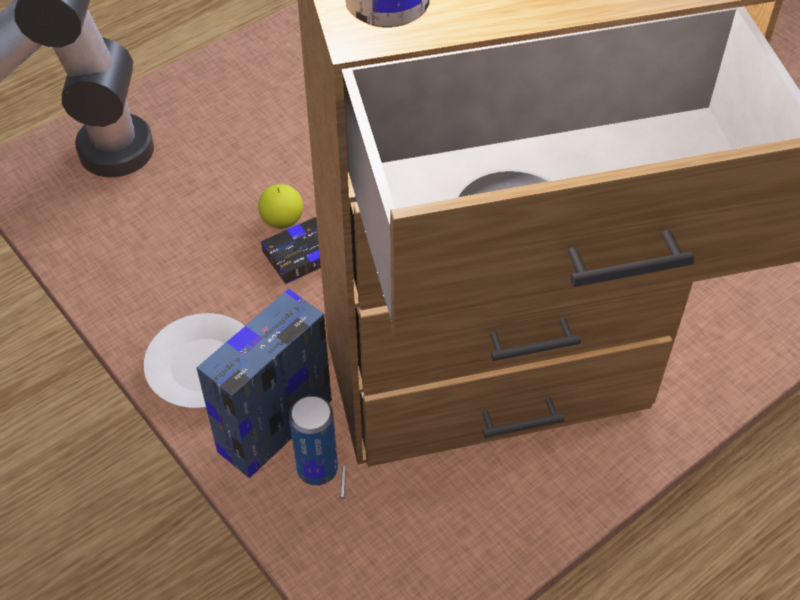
The spot at (237,28) and the box located at (264,380): which one is nearer to the camera?

Should be the box located at (264,380).

How far is the spot at (5,335) from me, looking through this camera? No need to be exact.

That's 2.5 m.

3 m — is the can located at (314,440) closer than that to the camera? (Y/N)

Y

How far apart are the box located at (264,380) and the can located at (314,440) in real space, point to point? No need to be exact.

The distance is about 0.1 m.

